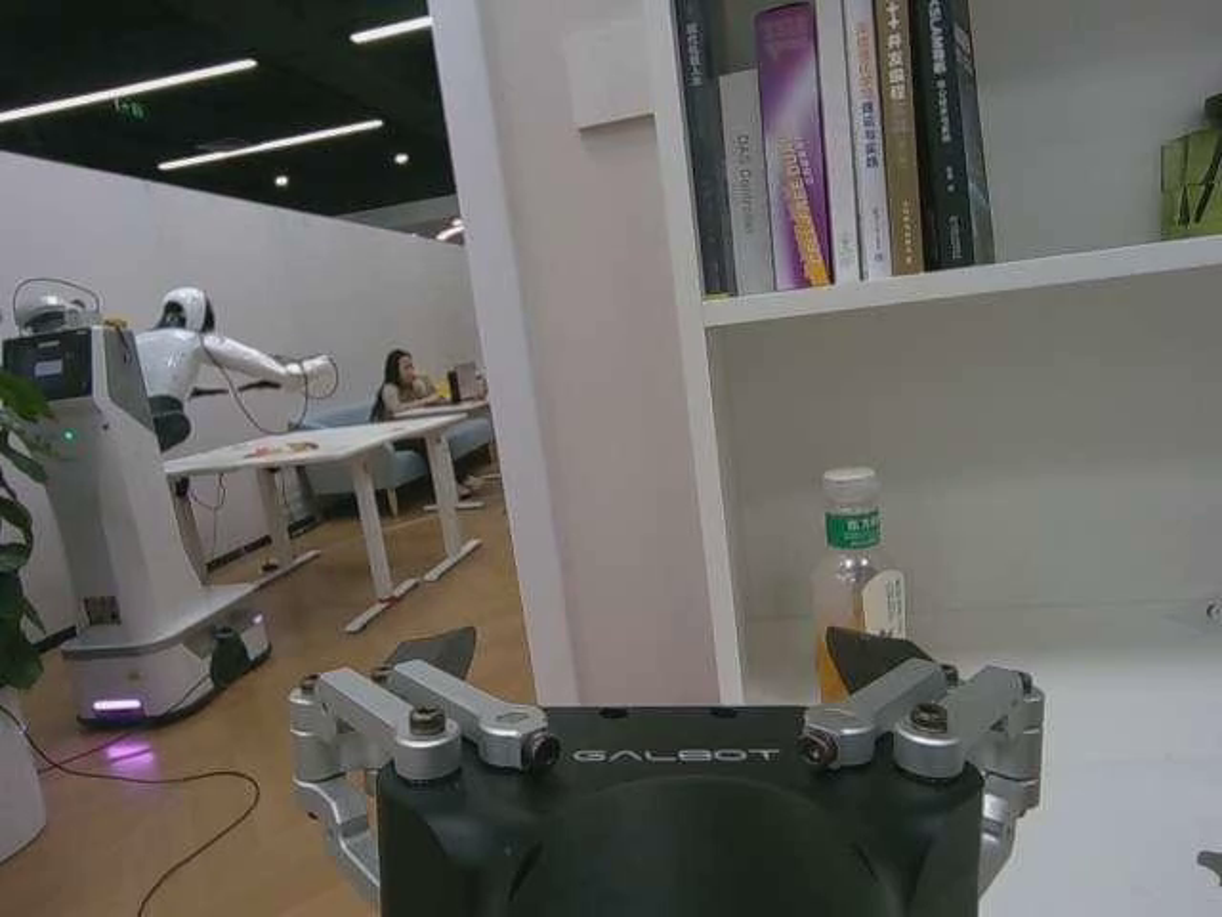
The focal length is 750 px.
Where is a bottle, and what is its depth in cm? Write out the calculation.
Pixel: (860, 587)
Opposite edges: (814, 586), (904, 582)
Size in the image = sqrt((904 - 814)^2 + (586 - 582)^2) = 90 px
True size: about 6.7 cm
Depth = focal length * true size / size in the image = 750 * 6.7 / 90 = 55.8 cm
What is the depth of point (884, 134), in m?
0.53
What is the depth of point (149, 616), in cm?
241.4
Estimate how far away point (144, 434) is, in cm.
244.4
